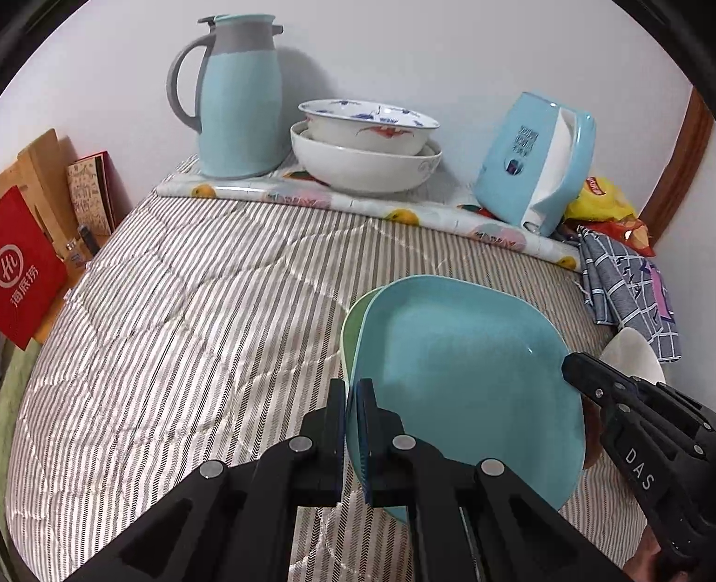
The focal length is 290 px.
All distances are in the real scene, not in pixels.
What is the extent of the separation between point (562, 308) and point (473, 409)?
236 millimetres

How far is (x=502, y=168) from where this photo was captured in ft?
1.087

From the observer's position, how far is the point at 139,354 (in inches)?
7.16

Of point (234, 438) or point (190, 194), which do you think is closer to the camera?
point (234, 438)

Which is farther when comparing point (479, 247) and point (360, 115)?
point (360, 115)

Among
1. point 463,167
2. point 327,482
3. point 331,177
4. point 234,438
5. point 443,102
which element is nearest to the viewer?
point 327,482

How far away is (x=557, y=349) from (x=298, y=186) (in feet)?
0.996

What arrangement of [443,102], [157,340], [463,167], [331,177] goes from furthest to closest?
1. [463,167]
2. [443,102]
3. [331,177]
4. [157,340]

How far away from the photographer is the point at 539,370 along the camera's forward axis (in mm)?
157

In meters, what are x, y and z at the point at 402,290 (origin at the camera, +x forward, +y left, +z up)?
(0.164, -0.026, 0.001)

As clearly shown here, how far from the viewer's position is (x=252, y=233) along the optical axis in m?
0.286

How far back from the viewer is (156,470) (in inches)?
5.11

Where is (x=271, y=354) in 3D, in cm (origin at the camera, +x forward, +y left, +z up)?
(20.4, 6.5, -4.7)

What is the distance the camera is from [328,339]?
219 mm

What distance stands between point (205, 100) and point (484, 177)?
39.6cm

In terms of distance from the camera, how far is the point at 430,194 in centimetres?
38.9

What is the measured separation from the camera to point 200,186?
305 millimetres

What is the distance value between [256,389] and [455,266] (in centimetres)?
23.0

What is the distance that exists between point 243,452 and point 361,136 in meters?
0.304

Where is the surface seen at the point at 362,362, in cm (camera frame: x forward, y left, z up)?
(13.9, -0.3, -3.6)

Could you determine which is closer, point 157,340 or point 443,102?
point 157,340

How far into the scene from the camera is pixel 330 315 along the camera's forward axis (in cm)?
23.3
